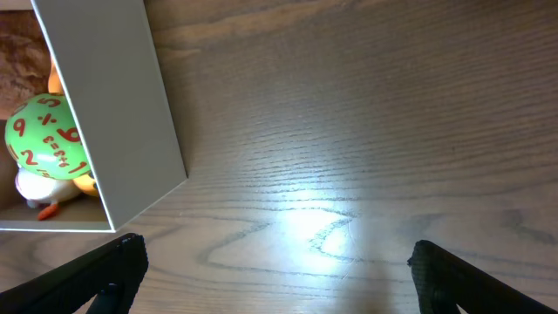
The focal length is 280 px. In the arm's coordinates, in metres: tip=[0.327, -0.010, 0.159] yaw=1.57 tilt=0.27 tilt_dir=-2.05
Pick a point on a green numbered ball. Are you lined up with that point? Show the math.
Green numbered ball: at (44, 140)
Where the gripper would land: (322, 138)
Offset right in the picture ≈ -0.187 m
Offset up in the picture ≈ 0.011 m
Picture right, in the arm's axes = (cos(yaw), sin(yaw)) = (cos(1.57), sin(1.57)) = (0.001, 1.000)
Picture up, in the arm's axes = (-sin(yaw), cos(yaw)) = (-1.000, 0.001)
Move = offset right × picture right + offset up × picture up = -0.187 × (0.001, 1.000) + 0.011 × (-1.000, 0.001) = (-0.011, -0.187) m
New position = tip + move = (0.327, -0.010) + (-0.011, -0.187) = (0.316, -0.197) m
Length of the move = √((-0.011)² + (-0.187)²) = 0.187 m
Lined up (within 0.02 m)? 0.187 ≥ 0.02, so no
